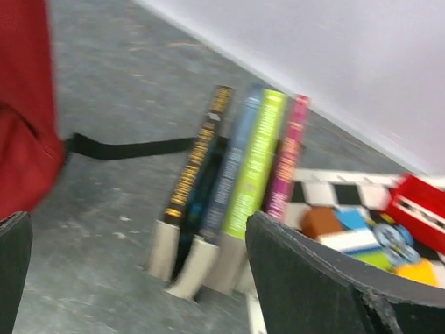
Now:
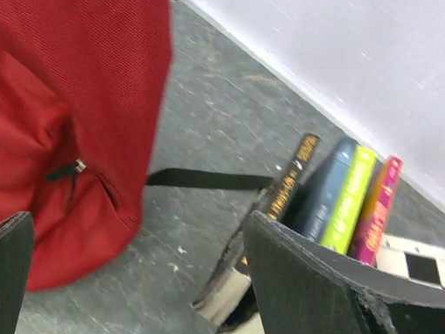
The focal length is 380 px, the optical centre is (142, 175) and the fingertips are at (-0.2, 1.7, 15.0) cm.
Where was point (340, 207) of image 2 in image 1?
[252, 148]
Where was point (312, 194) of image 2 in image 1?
[229, 141]
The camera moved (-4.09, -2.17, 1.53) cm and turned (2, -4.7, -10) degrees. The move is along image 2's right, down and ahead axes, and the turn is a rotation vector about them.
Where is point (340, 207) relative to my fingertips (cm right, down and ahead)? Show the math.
Same point in image 1: (252, 148)
Lens distortion: small
With the camera's turn undone = (252, 148) rotated by (-2, 4.7, 10) degrees = (288, 183)
Shift in x = 288 - 340 = -52 px
Pixels from centre = 288 - 142 = 146 px
Depth = (focal length · move right - pixels from centre · move ahead) / shift = (380 · (-4.09) - 146 · 1.53) / (-52) = (-1554.2 - 223.38) / (-52) = -1777.58 / (-52) = 34.2 cm
Right of the camera = (x - centre x) · depth / focal length = (340 - 142) · 34.2 / 380 = 17.8 cm
Down from the camera = (y - centre y) · depth / focal length = (207 - 175) · 34.2 / 380 = 2.9 cm
Offset = (right, down, depth) - fingertips = (17.8, 2.9, 34.2) - (-0.2, 1.7, 15.0) = (18.0, 1.2, 19.2) cm
Between the fingers? no
